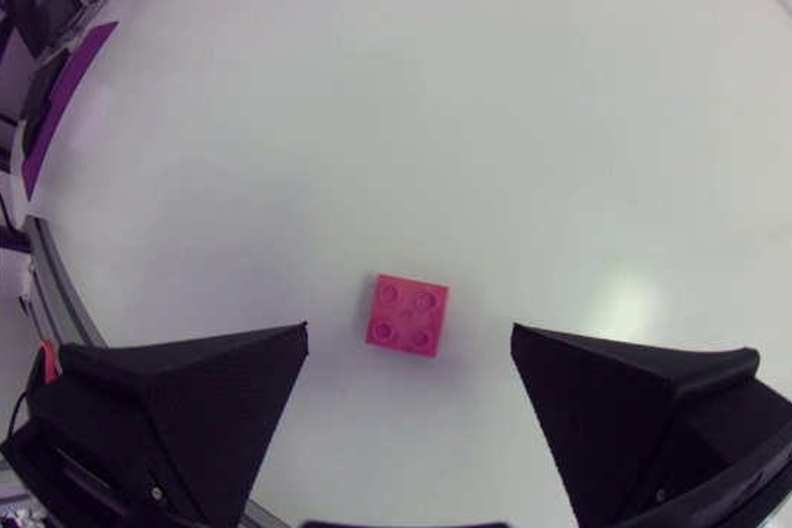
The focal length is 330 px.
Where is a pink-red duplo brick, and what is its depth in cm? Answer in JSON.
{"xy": [407, 314], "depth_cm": 13.9}
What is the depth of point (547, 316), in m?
0.150
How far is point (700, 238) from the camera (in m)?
0.143
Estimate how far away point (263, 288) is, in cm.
17.2
